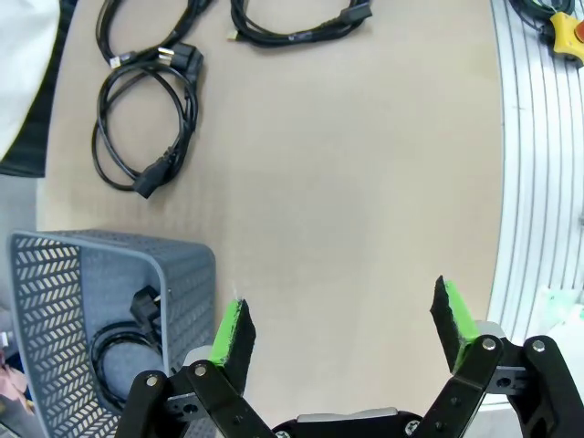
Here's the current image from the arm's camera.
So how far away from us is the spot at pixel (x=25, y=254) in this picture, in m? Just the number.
0.287
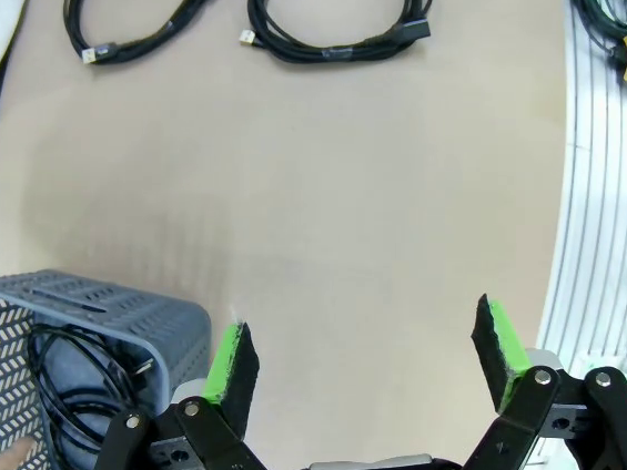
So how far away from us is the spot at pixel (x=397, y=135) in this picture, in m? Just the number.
0.329
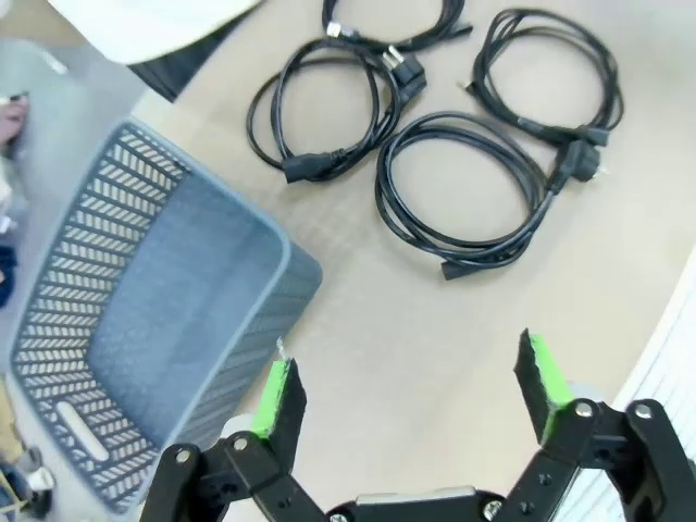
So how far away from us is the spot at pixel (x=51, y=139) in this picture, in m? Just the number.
1.757
